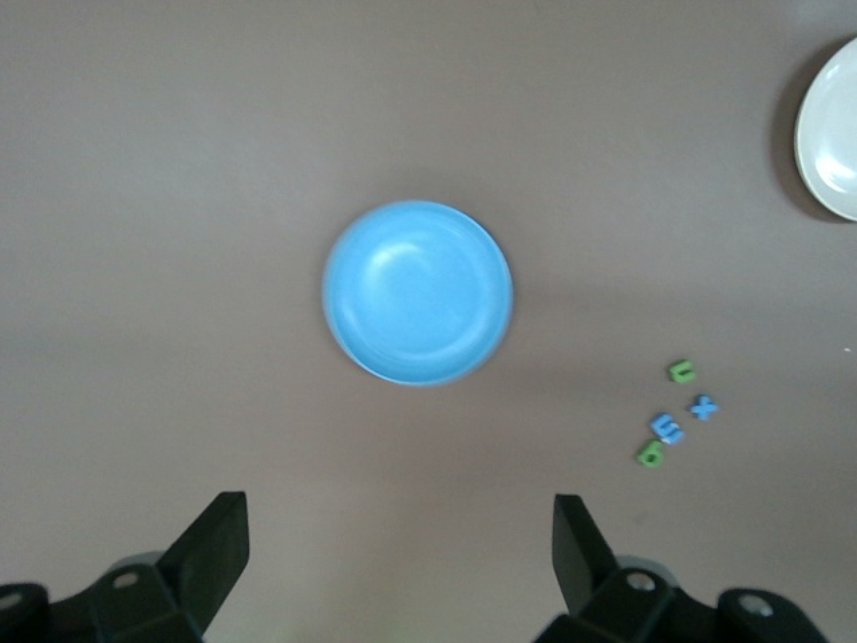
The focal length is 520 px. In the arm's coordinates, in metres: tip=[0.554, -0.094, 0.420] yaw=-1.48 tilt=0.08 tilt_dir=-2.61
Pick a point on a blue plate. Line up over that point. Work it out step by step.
Blue plate: pixel (418, 280)
Going straight down, the gripper lands at: (410, 321)
Offset right in the picture ≈ 0.009 m
Offset up in the picture ≈ 0.046 m
Picture right, in the arm's axes = (cos(yaw), sin(yaw)) = (cos(-1.48), sin(-1.48)) = (0.091, -0.996)
Picture up, in the arm's axes = (-sin(yaw), cos(yaw)) = (0.996, 0.091)
Move = offset right × picture right + offset up × picture up = 0.009 × (0.091, -0.996) + 0.046 × (0.996, 0.091) = (0.047, -0.005) m
Target = tip + move = (0.554, -0.094) + (0.047, -0.005) = (0.601, -0.099) m
Length of the move = √(0.047² + (-0.005)²) = 0.047 m
Lined up before the move (within 0.02 m)? 0.047 ≥ 0.02, so no
